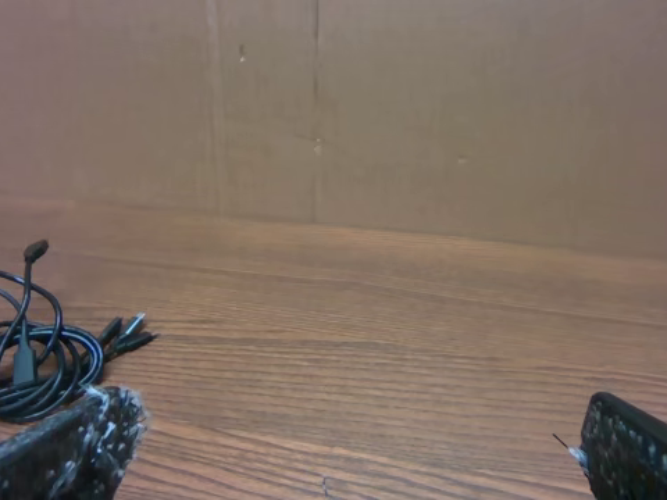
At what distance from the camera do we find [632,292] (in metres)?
0.487

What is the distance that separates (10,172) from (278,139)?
0.451 metres

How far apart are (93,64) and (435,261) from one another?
53.4 centimetres

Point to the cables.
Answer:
(9, 353)

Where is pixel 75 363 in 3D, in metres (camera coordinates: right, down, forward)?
(-0.197, 0.087, 0.359)

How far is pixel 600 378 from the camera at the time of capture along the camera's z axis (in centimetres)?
36.2

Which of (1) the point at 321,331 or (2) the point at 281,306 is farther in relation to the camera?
(2) the point at 281,306

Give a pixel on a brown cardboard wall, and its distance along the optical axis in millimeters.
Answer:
(481,127), 556 millimeters

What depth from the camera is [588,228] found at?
0.574 metres

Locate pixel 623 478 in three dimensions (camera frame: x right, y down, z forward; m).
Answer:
(0.053, 0.042, 0.078)

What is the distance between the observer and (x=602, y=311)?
452mm

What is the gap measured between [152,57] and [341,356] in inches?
18.99

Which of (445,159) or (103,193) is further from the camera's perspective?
(103,193)

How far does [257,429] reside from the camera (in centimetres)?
32.1

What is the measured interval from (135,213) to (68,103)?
0.179 m

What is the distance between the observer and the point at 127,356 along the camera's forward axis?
394mm

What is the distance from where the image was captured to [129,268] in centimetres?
53.1

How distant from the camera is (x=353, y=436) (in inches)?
12.38

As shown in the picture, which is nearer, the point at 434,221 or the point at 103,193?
the point at 434,221
